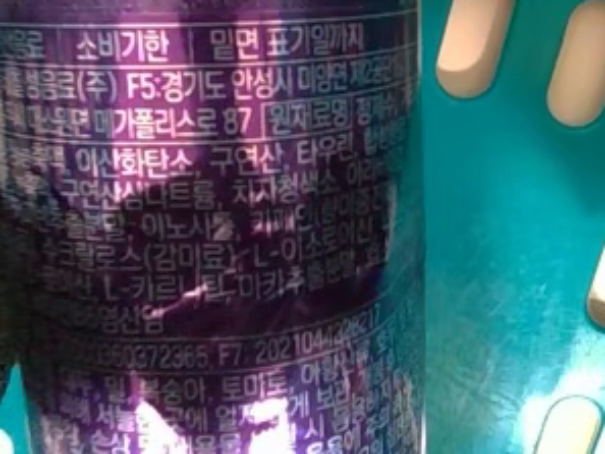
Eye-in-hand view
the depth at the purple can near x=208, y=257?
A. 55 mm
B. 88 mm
B. 88 mm
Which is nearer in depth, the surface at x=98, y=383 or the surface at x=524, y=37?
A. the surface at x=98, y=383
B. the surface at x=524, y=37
A. the surface at x=98, y=383
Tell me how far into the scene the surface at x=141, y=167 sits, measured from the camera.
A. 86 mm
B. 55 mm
A. 86 mm
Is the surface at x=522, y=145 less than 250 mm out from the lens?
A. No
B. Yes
B. Yes
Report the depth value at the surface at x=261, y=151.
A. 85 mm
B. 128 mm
A. 85 mm
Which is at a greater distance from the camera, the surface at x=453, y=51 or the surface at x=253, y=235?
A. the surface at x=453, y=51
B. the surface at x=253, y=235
A. the surface at x=453, y=51
